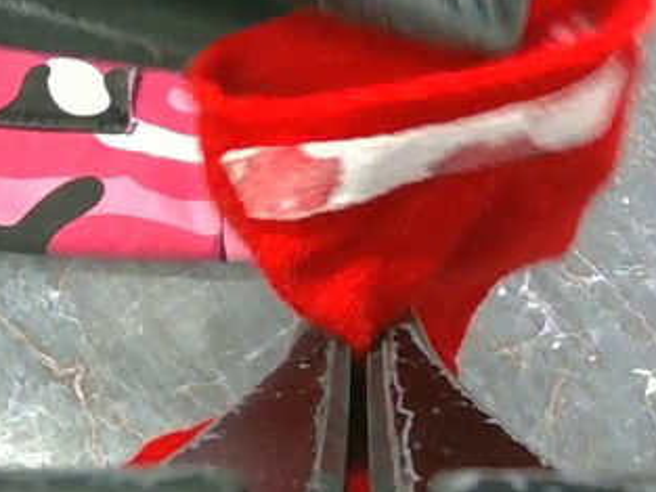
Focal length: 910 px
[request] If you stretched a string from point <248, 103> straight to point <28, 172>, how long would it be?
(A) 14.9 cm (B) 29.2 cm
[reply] B
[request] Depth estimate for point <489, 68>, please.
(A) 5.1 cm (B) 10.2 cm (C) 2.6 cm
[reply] B
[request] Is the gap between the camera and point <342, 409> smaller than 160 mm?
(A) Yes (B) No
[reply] A
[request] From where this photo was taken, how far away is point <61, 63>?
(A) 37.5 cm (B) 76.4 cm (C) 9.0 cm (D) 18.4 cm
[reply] A
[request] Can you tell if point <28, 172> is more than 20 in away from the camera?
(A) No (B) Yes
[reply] A
